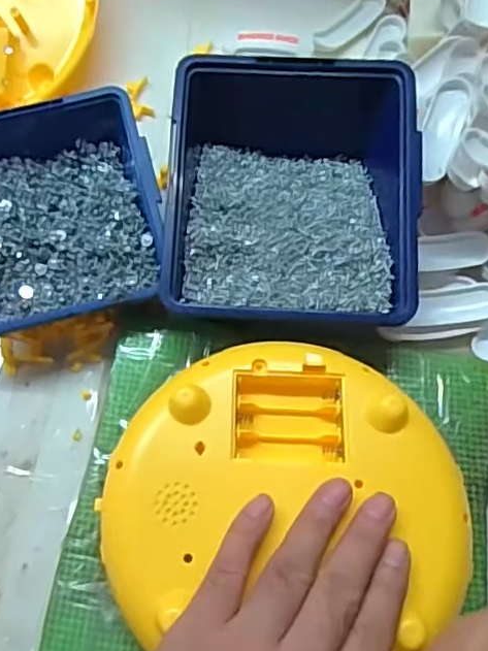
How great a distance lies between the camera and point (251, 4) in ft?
1.689

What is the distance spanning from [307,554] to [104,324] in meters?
0.191

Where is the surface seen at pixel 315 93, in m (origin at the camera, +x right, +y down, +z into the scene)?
(0.047, -0.156, 0.427)

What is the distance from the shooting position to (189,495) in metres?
0.295

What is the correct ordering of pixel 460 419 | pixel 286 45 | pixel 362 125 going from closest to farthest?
1. pixel 460 419
2. pixel 362 125
3. pixel 286 45

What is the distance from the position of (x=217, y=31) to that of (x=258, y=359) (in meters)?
0.310

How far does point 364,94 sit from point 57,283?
23.8 cm

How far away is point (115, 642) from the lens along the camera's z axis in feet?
0.984

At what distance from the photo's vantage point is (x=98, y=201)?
1.273 ft

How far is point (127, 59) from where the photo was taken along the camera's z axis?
47.8 cm

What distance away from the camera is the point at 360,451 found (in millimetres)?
311

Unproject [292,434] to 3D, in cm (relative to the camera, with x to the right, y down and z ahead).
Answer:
(2.5, 5.9, 32.5)

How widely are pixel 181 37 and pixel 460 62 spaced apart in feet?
0.713

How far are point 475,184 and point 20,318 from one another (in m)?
0.279

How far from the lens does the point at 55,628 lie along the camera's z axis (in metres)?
0.300

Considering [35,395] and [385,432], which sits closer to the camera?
[385,432]

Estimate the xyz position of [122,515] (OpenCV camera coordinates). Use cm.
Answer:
(-6.1, 9.5, 29.5)

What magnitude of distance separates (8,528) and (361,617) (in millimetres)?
198

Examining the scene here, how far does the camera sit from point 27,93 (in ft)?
1.503

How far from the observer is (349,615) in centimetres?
25.7

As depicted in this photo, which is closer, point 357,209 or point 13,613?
point 13,613

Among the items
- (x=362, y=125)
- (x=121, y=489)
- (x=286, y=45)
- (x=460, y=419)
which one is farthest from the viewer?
(x=286, y=45)

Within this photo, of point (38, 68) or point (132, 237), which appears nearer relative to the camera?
point (132, 237)
